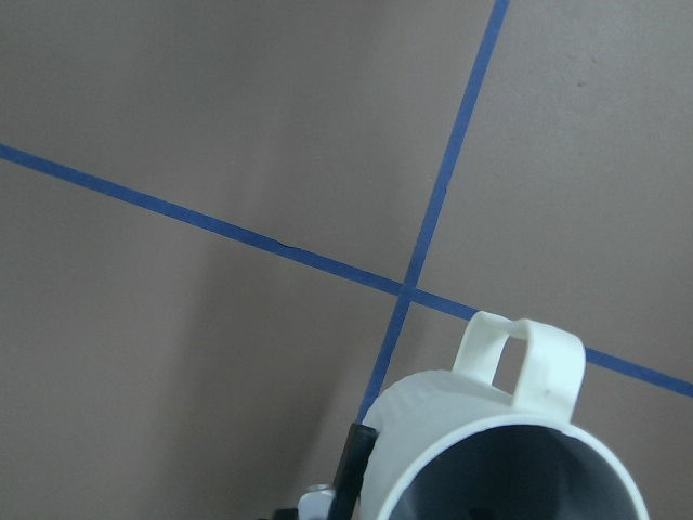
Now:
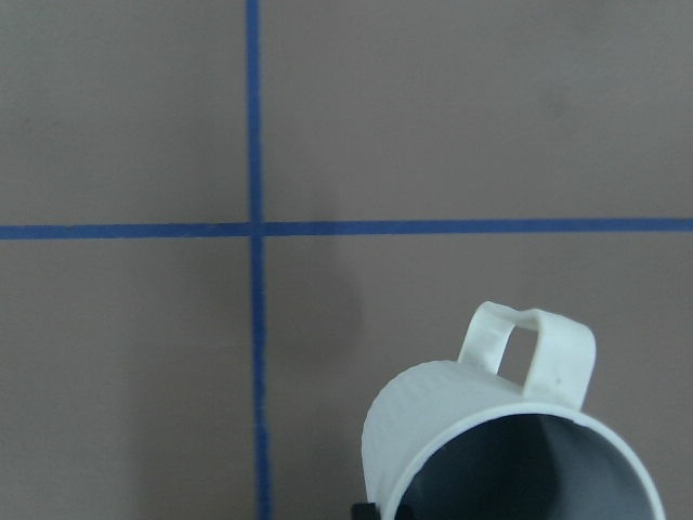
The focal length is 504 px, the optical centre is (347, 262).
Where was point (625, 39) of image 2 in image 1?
[302, 57]
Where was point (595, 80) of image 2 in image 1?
[257, 86]
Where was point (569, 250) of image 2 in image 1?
[168, 236]
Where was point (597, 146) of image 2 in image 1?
[233, 149]
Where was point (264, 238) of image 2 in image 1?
out of view
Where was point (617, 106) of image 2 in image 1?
[268, 119]
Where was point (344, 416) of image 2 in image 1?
out of view
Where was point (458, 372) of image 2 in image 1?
moved
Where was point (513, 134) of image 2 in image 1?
[159, 110]
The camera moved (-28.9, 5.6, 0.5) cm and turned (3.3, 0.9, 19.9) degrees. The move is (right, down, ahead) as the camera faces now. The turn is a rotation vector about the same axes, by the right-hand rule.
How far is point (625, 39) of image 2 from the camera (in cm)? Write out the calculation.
Same point in image 1: (302, 57)
Lens distortion: small
Without the rotation = (302, 57) rotated by (-3.3, -0.9, -19.9) degrees = (234, 117)
Shift in x = 234 − 625 = -391 px
Pixels from centre = 234 − 347 = -113 px
Depth = (focal length × move right − pixels from centre × move ahead) / shift = (504 × (-28.9) − (-113) × 0.5) / (-391) = (-14565.6 − (-56.5)) / (-391) = -14509.1 / (-391) = 37.1 cm
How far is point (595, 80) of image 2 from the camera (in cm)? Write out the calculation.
Same point in image 1: (257, 86)
Lens distortion: small
Without the rotation = (257, 86) rotated by (-3.3, -0.9, -19.9) degrees = (201, 158)
Shift in x = 201 − 595 = -394 px
Pixels from centre = 201 − 347 = -146 px
Depth = (focal length × move right − pixels from centre × move ahead) / shift = (504 × (-28.9) − (-146) × 0.5) / (-394) = (-14565.6 − (-73)) / (-394) = -14492.6 / (-394) = 36.8 cm
